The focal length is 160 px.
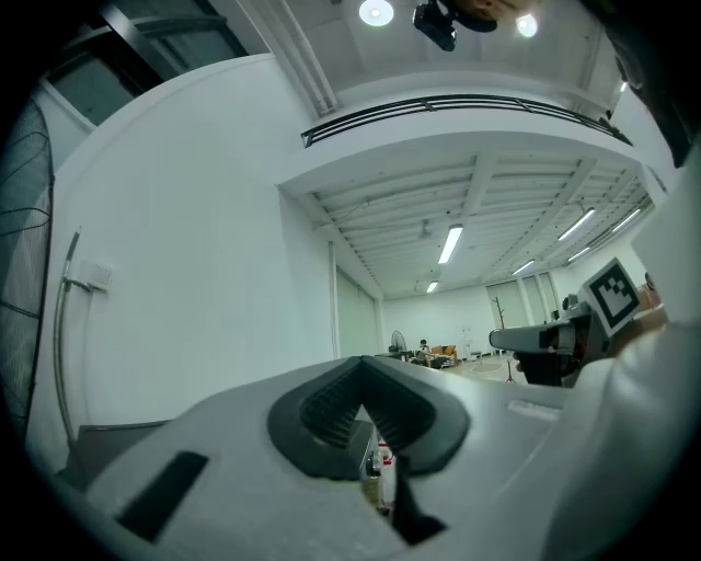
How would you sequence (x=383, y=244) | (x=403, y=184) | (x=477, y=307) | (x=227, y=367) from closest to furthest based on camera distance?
(x=227, y=367)
(x=403, y=184)
(x=383, y=244)
(x=477, y=307)

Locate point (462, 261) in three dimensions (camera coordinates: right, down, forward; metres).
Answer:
(2.662, -0.421, 3.662)

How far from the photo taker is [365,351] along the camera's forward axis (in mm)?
3533

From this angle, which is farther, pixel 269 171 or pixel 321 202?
pixel 321 202

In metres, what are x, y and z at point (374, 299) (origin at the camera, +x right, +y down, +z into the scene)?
(0.616, 0.690, 5.274)

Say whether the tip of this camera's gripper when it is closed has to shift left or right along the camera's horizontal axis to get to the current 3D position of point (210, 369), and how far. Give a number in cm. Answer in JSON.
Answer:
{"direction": "left", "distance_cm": 67.8}

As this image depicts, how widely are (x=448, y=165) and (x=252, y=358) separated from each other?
7.701 ft

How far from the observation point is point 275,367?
3.149 feet

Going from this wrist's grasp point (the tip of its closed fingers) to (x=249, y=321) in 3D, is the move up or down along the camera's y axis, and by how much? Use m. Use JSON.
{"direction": "down", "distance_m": 0.201}

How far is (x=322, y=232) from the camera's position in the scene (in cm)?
211.0

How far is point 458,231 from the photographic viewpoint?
6.406 feet

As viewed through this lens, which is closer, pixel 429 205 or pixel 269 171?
pixel 269 171

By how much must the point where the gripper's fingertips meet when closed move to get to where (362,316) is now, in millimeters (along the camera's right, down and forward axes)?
(158, 835, 3705)

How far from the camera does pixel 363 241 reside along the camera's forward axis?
8.797 ft

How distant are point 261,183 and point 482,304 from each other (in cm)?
632.7

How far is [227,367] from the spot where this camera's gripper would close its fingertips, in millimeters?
935

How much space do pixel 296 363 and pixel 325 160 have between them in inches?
64.45

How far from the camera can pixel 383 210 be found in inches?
80.85

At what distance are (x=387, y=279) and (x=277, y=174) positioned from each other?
12.074 ft

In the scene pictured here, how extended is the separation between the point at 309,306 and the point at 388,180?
1.533 m

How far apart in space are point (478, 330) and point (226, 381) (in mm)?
6034

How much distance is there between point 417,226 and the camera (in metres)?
2.356

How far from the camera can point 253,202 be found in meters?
1.011

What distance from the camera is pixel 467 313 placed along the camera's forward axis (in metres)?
4.716

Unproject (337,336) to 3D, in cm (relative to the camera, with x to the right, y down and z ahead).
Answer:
(-20.2, 69.8, 189.5)

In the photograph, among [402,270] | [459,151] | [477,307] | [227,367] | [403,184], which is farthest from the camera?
[477,307]

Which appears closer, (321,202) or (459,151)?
(459,151)
